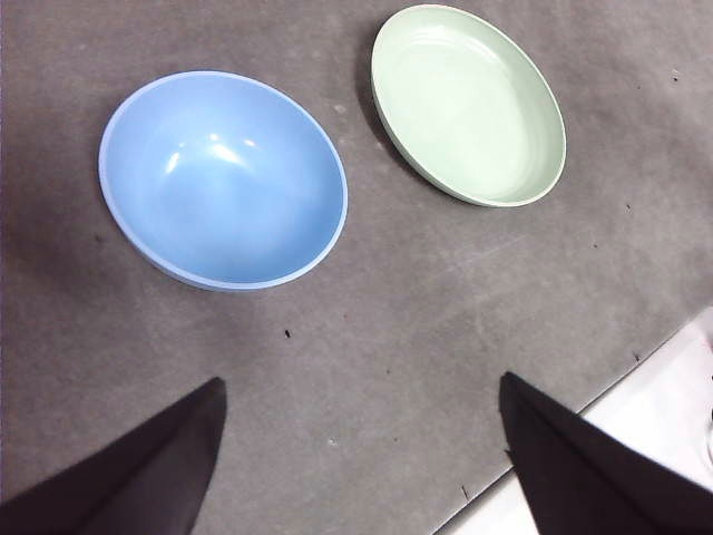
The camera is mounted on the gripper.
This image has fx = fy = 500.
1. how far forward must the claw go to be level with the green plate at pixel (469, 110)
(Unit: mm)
around 381 millimeters
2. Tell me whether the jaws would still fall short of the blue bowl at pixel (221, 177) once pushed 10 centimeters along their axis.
yes
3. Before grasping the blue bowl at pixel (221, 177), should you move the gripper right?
no
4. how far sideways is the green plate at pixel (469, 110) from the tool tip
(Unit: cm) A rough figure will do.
9 centimeters to the right
